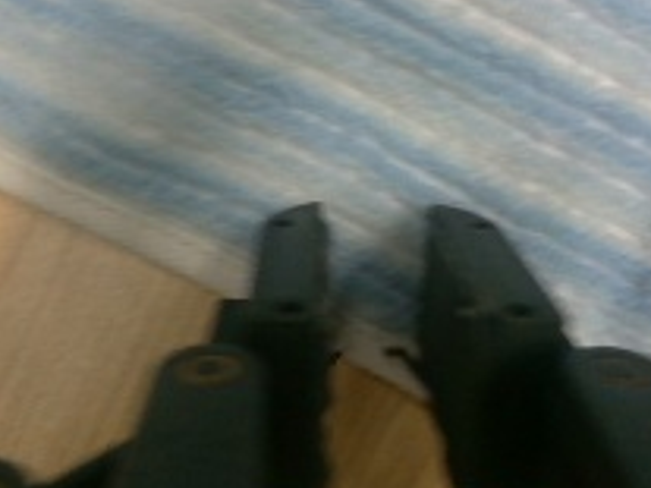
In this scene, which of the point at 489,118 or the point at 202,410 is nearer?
the point at 202,410

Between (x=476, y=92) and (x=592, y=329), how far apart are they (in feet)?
0.144

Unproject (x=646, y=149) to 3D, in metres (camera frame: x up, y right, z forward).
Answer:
(0.015, 0.052, 0.111)

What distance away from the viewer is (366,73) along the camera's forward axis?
0.112m

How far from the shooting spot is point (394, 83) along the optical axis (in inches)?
4.41

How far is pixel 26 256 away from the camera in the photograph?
119 millimetres

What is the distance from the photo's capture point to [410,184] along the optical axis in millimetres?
114

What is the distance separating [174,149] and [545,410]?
7.2 centimetres

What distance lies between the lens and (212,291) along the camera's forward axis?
11.7 centimetres

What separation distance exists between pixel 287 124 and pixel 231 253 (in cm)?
2.4

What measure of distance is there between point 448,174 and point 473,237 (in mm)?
26

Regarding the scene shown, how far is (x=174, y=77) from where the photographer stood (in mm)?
113

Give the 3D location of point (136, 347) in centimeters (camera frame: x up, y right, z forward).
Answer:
(-1.8, -3.3, 11.9)

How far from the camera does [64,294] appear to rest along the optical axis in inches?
4.69

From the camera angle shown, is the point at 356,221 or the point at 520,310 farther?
the point at 356,221

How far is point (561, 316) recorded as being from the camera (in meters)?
0.076

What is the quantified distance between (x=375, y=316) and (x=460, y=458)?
37 millimetres

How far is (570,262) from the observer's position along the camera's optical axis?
0.114m

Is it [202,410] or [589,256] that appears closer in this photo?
[202,410]

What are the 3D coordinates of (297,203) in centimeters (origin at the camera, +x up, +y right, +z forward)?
(0.7, -0.5, 11.5)

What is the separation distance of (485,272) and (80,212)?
2.81 inches
